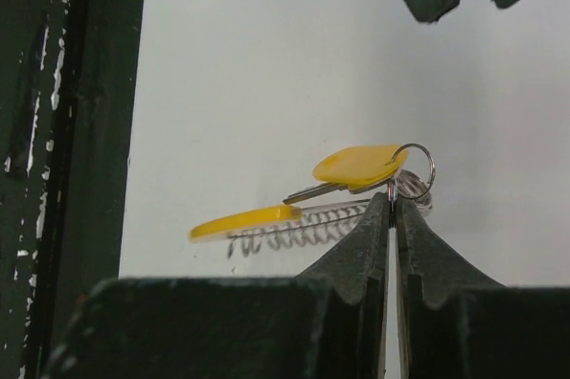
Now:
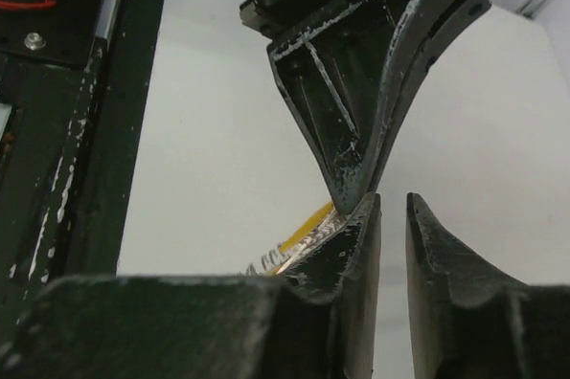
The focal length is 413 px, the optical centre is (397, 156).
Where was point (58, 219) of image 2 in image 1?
[53, 106]
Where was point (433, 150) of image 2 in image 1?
[502, 44]
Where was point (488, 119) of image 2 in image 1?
out of view
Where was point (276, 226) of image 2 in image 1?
[311, 127]
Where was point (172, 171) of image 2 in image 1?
[188, 52]
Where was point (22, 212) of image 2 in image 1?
[9, 95]
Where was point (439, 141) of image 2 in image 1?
[510, 32]
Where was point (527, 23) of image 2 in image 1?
out of view
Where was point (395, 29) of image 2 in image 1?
out of view
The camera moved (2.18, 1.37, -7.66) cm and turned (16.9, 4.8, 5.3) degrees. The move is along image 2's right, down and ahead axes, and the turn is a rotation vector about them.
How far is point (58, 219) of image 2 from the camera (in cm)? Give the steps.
Same point in image 1: (53, 106)
Lens distortion: small
With the camera's turn undone = (53, 106) rotated by (-16.9, -4.8, -5.3) degrees = (-16, 267)
Disparity in x = -16 - 58 = -74 px
Pixels from centre = -16 - 397 = -413 px
Depth = (focal length * move right - pixels from centre * move ahead) / disparity = (413 * 2.18 - (-413) * (-7.66)) / (-74) = (900.34 - 3163.58) / (-74) = -2263.24 / (-74) = 30.6 cm
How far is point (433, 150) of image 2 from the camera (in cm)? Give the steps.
Same point in image 1: (502, 44)
Lens distortion: small
With the camera's turn undone = (502, 44) rotated by (-16.9, -4.8, -5.3) degrees = (458, 162)
Disparity in x = 458 - 433 = 25 px
Pixels from centre = 458 - 397 = 61 px
Depth = (focal length * move right - pixels from centre * move ahead) / disparity = (413 * 2.18 - 61 * (-7.66)) / 25 = (900.34 - (-467.26)) / 25 = 1367.6 / 25 = 54.7 cm
